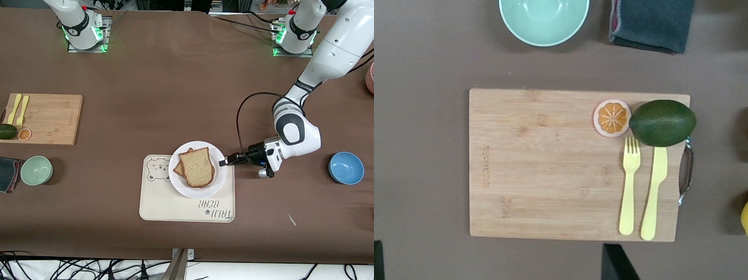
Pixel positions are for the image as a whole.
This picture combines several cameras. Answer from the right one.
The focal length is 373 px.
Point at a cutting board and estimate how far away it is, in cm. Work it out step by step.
Pixel: (576, 165)
Edge pixels: (575, 239), (580, 92)
Size in the image = √((580 - 575)² + (239 - 92)²) = 147 px
True size ≈ 23.6 cm
Distance from the camera = focal length · true size / size in the image = 373 · 23.6 / 147 = 59.9 cm
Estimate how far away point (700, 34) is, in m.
0.547
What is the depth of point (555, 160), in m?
0.572
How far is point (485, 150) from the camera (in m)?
0.573
